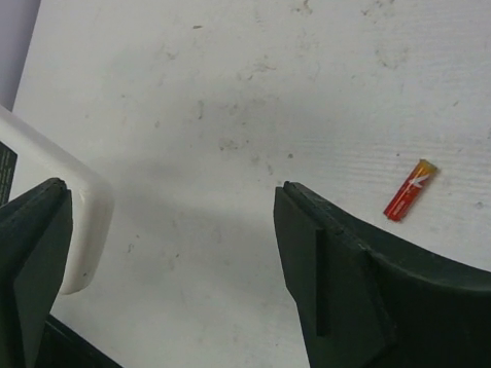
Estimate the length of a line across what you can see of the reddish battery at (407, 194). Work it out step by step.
Physical span ≈ 4.3 cm
Endpoints: (389, 219), (430, 163)
Span in pixels = √((430 − 389)² + (219 − 163)²) = 69 px
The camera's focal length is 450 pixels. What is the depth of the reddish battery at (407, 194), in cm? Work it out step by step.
Depth = focal length × physical span ÷ span in pixels = 450 × 4.3 ÷ 69 = 28.0 cm
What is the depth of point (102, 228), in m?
0.181
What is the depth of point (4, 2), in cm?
73.6
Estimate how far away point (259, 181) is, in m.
0.369
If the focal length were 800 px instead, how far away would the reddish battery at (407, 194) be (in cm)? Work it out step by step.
Depth = focal length × physical span ÷ span in pixels = 800 × 4.3 ÷ 69 = 49.9 cm
